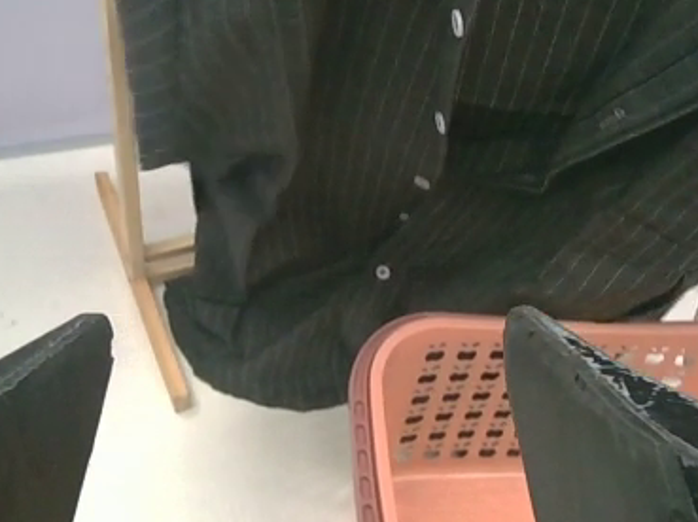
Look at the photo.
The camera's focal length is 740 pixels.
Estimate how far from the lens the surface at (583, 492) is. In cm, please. 10.5 cm
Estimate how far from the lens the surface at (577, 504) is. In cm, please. 10.7 cm
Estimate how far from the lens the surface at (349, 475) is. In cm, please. 57.4 cm
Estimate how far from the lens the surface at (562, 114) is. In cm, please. 38.7 cm
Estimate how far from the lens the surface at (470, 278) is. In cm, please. 46.4 cm
